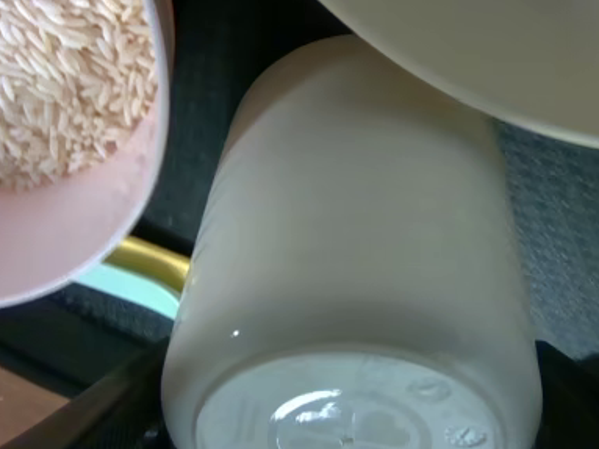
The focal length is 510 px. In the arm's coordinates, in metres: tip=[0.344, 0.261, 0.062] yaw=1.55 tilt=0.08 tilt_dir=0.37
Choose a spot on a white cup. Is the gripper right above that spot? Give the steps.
White cup: pixel (355, 290)
Where the gripper would land: (345, 203)
Gap right in the picture ≈ 0.000 m
Gap up in the picture ≈ 0.030 m (as if seen from straight overhead; perspective puts the point's pixel below the landing spot)
Picture right, in the arm's axes = (cos(yaw), sin(yaw)) = (cos(1.55), sin(1.55)) = (0.021, 1.000)
Picture up, in the arm's axes = (-sin(yaw), cos(yaw)) = (-1.000, 0.021)
Move = gap right × picture right + gap up × picture up = 0.000 × (0.021, 1.000) + 0.030 × (-1.000, 0.021) = (-0.030, 0.001) m
Goal = tip + move = (0.344, 0.261) + (-0.030, 0.001) = (0.314, 0.262) m
Distance to move = √((-0.030)² + 0.001²) = 0.030 m
Lined up (within 0.02 m)? 0.030 ≥ 0.02, so no
